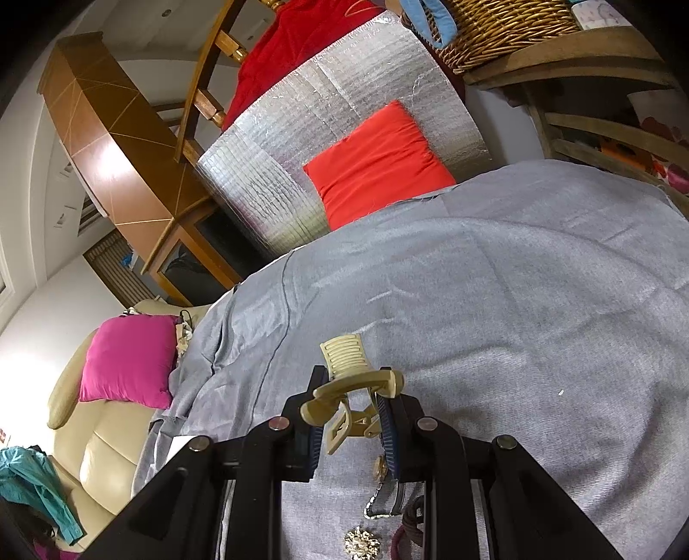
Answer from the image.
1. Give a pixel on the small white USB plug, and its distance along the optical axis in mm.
Not visible.
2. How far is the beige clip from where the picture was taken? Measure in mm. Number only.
93
